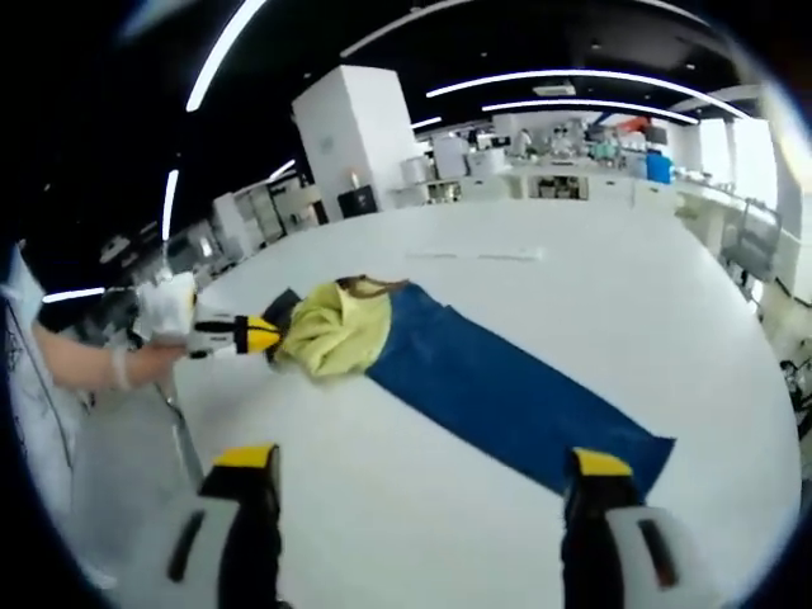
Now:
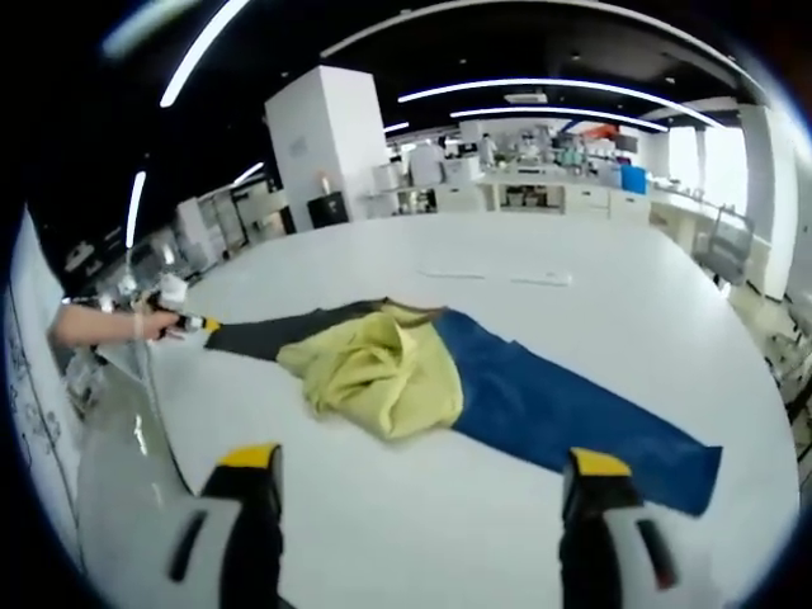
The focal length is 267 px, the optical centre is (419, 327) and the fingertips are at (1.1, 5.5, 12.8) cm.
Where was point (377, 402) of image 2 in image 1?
[314, 349]
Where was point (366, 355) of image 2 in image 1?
[315, 316]
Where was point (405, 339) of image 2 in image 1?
[346, 302]
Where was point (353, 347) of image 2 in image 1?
[307, 308]
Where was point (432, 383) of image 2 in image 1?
[364, 339]
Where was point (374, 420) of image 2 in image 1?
[309, 362]
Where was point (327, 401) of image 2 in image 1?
[286, 351]
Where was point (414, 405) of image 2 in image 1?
[342, 353]
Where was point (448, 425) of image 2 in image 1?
[362, 371]
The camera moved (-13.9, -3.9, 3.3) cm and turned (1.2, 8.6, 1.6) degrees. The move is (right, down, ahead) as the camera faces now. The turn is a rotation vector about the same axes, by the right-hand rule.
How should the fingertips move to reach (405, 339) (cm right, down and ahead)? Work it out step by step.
Match in image 1: (346, 302)
Lens distortion: small
Without the rotation = (346, 302) rotated by (-1.2, -8.6, -1.6) degrees = (300, 309)
Shift in x = 300 − 405 = -105 px
Pixels from centre = 300 − 419 = -119 px
Depth = (focal length × move right − pixels from centre × move ahead) ÷ shift = (267 × (-13.9) − (-119) × 3.3) ÷ (-105) = (-3711.3 − (-392.7)) ÷ (-105) = -3318.6 ÷ (-105) = 31.6 cm
Right of the camera = (x − centre x) × depth ÷ focal length = (405 − 419) × 31.6 ÷ 267 = -1.7 cm
Down from the camera = (y − centre y) × depth ÷ focal length = (339 − 327) × 31.6 ÷ 267 = 1.4 cm
From the fingertips = (right, down, depth) − fingertips = (-1.7, 1.4, 31.6) − (1.1, 5.5, 12.8) = (-2.8, -4.1, 18.8) cm
Between the fingers? no
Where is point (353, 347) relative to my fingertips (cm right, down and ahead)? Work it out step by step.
Match in image 1: (307, 308)
Lens distortion: too large to triangulate
Estimated depth ≈ 30.0 cm
Right of the camera ≈ -7.6 cm
Down from the camera ≈ 2.3 cm
From the fingertips = (right, down, depth) − fingertips = (-7.6, 2.3, 30.0) − (1.1, 5.5, 12.8) = (-8.7, -3.2, 17.2) cm
Between the fingers? no
